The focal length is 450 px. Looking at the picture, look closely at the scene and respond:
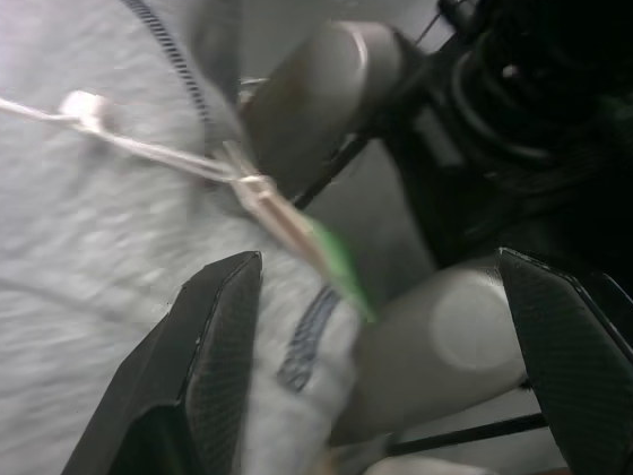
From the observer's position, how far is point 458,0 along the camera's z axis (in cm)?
51.7

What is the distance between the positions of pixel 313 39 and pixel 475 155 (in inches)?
7.12

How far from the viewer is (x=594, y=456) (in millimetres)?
68

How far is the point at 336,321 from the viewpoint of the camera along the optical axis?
0.393ft

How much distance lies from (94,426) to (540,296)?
79 mm

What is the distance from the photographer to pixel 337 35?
37.5 centimetres

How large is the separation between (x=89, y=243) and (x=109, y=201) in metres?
0.011

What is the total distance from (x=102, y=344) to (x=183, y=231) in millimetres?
33

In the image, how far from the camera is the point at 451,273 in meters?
0.322

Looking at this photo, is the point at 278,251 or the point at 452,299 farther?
the point at 452,299

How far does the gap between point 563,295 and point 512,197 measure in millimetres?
270

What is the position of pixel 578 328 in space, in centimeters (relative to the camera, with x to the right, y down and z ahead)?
(4.4, 1.5, 7.3)

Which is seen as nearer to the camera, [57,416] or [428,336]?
[57,416]

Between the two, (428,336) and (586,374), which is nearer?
(586,374)

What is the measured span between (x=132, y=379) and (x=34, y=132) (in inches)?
2.56

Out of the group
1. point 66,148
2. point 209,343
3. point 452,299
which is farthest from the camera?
point 452,299

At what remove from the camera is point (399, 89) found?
1.235 feet

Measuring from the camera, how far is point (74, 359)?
0.084 m

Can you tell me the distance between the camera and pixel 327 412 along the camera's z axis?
0.111 m

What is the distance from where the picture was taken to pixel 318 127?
0.412 meters

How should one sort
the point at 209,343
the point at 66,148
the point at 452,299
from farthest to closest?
the point at 452,299 > the point at 66,148 > the point at 209,343

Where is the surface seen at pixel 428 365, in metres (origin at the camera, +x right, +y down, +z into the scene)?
(0.078, 0.089, 0.305)

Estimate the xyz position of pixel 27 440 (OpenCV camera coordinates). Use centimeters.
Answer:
(-4.9, 3.5, 7.7)
